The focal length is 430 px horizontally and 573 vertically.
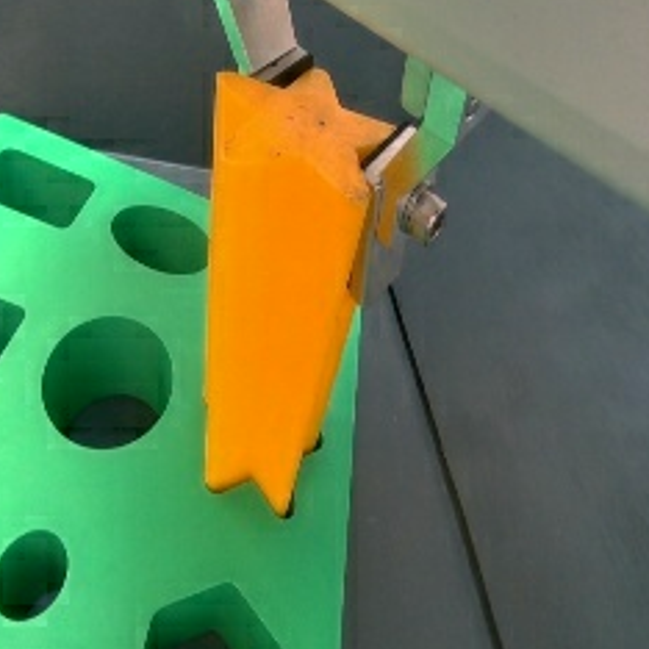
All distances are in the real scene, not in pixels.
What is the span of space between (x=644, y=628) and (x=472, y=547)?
0.077 meters

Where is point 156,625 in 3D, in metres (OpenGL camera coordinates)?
(-0.058, -0.079, -0.148)

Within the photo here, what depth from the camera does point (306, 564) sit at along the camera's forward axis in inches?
6.51

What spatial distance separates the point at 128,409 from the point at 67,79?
204 millimetres

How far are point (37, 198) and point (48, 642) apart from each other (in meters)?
0.190

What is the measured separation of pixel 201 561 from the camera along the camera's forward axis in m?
0.156

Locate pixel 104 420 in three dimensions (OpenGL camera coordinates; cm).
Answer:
(-11.4, -3.7, -21.9)

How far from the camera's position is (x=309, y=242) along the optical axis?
11.0cm

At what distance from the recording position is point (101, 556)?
149 mm

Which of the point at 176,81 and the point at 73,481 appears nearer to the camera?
the point at 73,481

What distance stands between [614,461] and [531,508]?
0.147 feet

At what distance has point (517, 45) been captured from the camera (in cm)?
6.2

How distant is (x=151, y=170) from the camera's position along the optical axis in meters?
0.336

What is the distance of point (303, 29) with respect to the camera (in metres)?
0.332

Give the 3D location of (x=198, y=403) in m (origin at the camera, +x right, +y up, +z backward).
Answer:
(-0.056, -0.026, -0.190)

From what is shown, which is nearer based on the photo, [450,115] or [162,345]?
[450,115]

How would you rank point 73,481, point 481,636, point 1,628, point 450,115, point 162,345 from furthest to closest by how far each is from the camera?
point 481,636, point 162,345, point 73,481, point 1,628, point 450,115

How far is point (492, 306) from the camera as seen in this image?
11.70 inches

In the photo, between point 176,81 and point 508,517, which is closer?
point 508,517

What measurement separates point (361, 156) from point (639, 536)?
0.673 ft

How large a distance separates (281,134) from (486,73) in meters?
0.053

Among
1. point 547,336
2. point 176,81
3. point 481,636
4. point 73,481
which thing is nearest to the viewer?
point 73,481

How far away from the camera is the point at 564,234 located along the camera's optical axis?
0.288 meters
